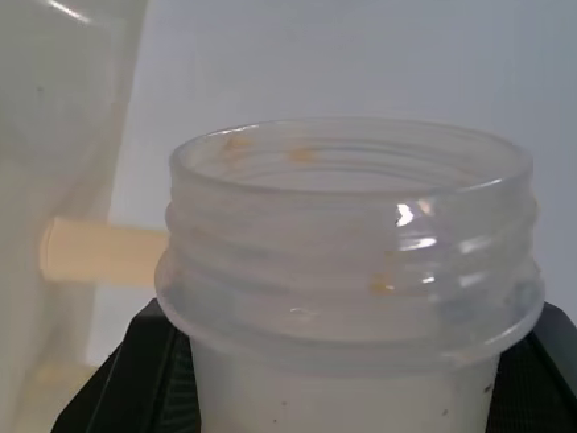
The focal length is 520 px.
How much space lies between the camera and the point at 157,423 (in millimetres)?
61

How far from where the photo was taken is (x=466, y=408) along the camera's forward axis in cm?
7.4

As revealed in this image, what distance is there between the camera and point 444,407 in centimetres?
7.2

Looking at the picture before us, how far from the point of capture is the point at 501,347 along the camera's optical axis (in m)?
0.073

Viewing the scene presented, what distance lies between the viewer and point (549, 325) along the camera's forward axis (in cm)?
7.4

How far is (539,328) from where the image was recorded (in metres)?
0.073

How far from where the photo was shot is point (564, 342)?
0.233ft

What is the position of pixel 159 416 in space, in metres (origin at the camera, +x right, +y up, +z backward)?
(-0.016, -0.024, -0.062)

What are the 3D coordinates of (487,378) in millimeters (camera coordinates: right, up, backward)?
(29, -23, -74)

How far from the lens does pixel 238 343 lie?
6.9 cm

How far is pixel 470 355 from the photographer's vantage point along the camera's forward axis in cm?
7.2
